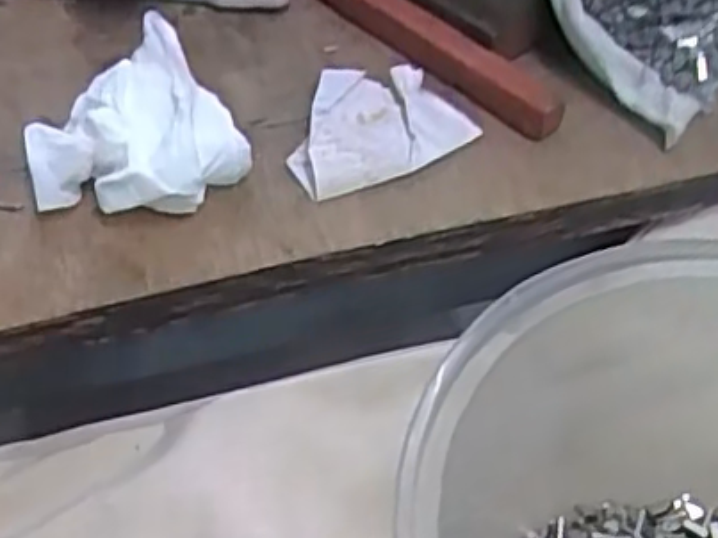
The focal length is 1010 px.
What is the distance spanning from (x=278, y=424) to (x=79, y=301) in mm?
57

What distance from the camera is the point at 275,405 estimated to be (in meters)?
0.251

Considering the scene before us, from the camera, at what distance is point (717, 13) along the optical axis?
0.994ft

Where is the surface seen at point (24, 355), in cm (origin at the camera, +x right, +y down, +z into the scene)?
(-8.4, 2.2, 25.0)

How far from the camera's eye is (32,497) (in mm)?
240

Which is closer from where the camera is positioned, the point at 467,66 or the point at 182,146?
the point at 182,146

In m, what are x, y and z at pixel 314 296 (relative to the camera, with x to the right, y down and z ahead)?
(-0.012, 0.007, 0.267)

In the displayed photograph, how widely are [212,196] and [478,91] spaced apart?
8.5 cm

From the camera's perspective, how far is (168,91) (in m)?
0.262

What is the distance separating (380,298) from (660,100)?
0.334 ft

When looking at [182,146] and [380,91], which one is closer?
[182,146]

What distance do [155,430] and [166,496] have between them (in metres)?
0.023

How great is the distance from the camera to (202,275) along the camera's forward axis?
253mm

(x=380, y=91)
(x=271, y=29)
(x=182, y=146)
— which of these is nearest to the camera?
(x=182, y=146)

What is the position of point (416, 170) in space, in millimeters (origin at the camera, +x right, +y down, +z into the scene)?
(16, -27, 279)

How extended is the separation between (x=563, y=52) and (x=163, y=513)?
7.41 inches

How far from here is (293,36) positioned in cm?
32.2

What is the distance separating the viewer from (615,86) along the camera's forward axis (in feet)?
0.968

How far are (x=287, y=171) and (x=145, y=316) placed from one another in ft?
0.193

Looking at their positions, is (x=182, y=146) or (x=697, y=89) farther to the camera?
(x=697, y=89)

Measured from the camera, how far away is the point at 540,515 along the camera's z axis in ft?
0.788

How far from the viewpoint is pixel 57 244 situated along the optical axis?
25.7 cm

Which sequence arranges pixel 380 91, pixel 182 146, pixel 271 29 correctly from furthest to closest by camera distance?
pixel 271 29 → pixel 380 91 → pixel 182 146
